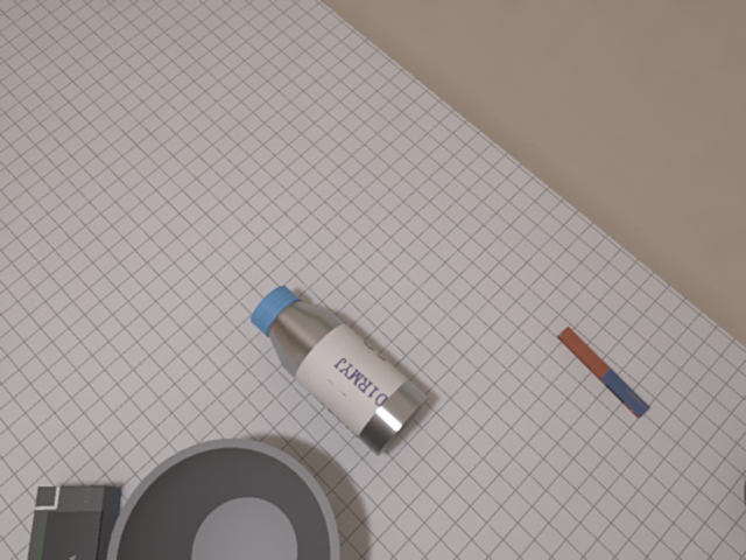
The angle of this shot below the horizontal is 70°.
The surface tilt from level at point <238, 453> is 78°.
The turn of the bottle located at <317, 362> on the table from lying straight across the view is 42°.
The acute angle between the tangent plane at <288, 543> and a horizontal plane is 0°.
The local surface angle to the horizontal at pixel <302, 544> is 57°.
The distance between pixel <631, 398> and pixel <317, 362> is 18.9 cm.
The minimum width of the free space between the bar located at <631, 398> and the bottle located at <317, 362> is 9.4 cm.
